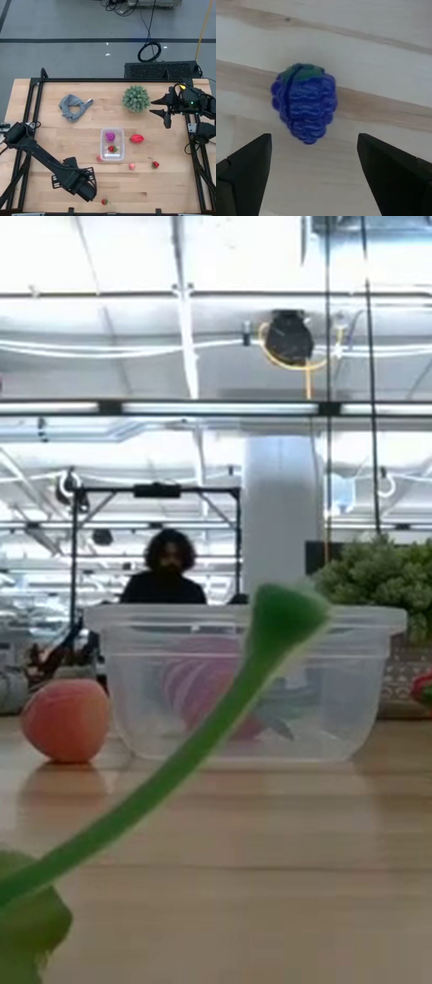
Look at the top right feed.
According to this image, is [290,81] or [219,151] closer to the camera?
[290,81]

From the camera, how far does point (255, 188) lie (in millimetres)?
75

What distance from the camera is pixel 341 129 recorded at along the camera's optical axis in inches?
7.15

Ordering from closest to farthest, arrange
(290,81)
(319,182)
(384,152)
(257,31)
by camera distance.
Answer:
(384,152)
(290,81)
(257,31)
(319,182)

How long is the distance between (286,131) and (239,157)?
10.8cm

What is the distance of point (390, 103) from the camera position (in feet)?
0.59

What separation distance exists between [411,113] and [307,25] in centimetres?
11.8

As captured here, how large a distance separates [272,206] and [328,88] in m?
0.14

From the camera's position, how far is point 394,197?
0.08 metres

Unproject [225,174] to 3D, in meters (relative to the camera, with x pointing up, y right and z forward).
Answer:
(-0.021, -0.032, 0.058)

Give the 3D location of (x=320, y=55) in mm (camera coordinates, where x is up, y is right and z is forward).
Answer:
(45, -4, 168)

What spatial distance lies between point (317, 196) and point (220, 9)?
19.5cm

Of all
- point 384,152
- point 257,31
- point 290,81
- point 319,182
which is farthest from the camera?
point 319,182

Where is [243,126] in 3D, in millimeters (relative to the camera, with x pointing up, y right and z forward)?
(-17, -76, 176)

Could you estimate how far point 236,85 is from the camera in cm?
16.9

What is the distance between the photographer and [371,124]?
18.2 cm

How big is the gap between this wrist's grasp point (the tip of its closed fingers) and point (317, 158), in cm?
8.1

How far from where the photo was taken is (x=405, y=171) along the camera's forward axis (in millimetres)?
69

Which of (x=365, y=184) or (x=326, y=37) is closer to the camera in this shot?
(x=326, y=37)

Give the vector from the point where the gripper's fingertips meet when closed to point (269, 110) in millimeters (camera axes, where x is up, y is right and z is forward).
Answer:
(18, -46, 65)

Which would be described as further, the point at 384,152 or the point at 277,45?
the point at 277,45

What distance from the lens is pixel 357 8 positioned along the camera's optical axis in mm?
163

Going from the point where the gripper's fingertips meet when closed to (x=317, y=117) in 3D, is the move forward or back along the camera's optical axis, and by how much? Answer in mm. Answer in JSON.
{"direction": "forward", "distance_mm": 29}

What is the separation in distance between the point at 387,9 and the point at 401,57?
0.04m

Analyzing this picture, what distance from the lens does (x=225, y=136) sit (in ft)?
0.58

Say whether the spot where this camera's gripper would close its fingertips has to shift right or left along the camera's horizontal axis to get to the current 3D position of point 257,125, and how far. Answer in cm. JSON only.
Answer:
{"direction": "left", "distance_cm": 5.9}

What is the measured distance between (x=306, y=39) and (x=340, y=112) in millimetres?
70
